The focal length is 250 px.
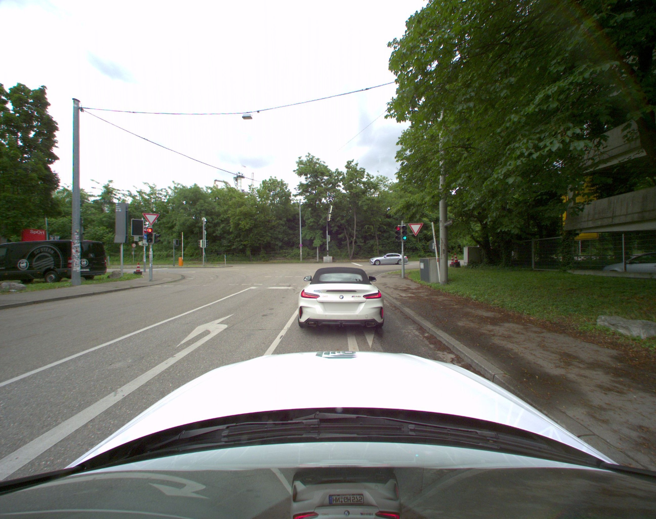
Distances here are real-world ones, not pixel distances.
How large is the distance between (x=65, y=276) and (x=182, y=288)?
6575mm

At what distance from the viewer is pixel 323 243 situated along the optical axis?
42492 mm

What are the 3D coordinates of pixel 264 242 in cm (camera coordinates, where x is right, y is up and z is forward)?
(-1079, 239, 3916)

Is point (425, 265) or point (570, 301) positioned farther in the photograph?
point (425, 265)

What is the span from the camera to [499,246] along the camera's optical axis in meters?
19.3

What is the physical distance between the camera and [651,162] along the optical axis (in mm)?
5629

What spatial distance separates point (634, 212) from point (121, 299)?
20.0 metres

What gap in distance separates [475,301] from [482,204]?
302 cm

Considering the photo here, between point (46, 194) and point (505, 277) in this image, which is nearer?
point (505, 277)

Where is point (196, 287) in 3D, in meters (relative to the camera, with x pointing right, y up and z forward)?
(-7.06, -1.49, 12.74)

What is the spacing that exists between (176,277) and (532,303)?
786 inches

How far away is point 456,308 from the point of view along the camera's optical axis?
652 cm

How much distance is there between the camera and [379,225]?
44161mm

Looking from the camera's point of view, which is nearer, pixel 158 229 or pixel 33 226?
pixel 33 226

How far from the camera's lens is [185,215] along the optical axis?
38.1m

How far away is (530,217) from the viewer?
19.1 meters

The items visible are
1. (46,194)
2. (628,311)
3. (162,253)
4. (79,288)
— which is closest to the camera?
(628,311)

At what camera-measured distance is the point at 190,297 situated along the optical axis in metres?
9.43

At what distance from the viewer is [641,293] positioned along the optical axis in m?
5.86

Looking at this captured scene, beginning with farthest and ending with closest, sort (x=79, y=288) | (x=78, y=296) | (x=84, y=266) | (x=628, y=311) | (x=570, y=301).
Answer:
(x=84, y=266), (x=79, y=288), (x=78, y=296), (x=570, y=301), (x=628, y=311)

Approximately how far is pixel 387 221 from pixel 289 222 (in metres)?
18.6

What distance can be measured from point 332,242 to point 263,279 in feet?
87.1

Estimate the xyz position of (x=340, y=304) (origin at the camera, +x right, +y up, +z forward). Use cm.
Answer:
(16, -90, 478)
